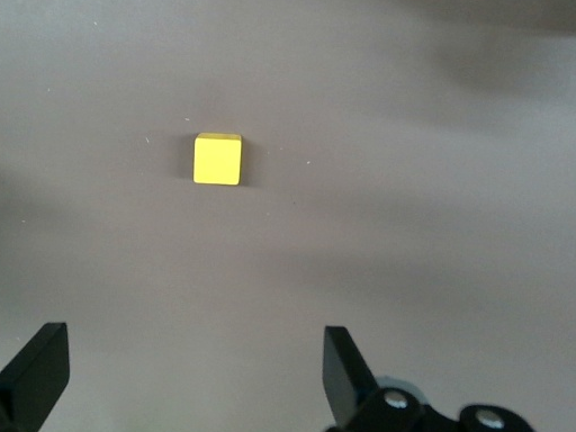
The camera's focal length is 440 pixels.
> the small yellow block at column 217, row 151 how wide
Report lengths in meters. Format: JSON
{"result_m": 0.049}
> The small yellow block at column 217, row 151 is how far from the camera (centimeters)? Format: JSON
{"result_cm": 47.1}
